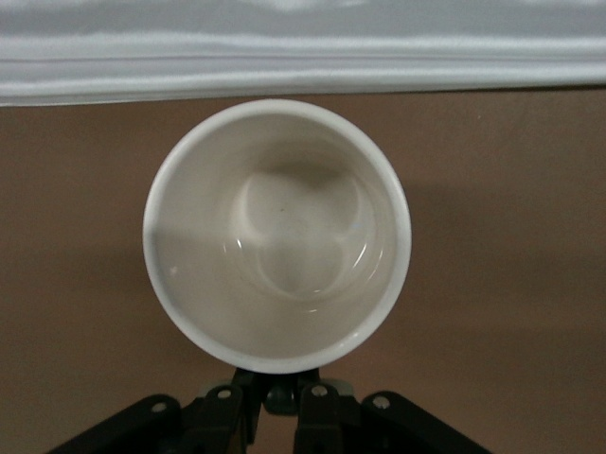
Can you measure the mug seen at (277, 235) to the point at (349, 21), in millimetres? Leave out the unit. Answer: 159
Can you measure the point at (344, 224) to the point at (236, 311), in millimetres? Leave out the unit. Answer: 78
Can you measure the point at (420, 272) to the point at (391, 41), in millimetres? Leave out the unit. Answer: 161
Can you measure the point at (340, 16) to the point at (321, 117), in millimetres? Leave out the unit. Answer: 157
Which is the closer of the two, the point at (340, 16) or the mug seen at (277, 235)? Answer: mug seen at (277, 235)
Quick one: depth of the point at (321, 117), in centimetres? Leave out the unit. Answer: 13.7
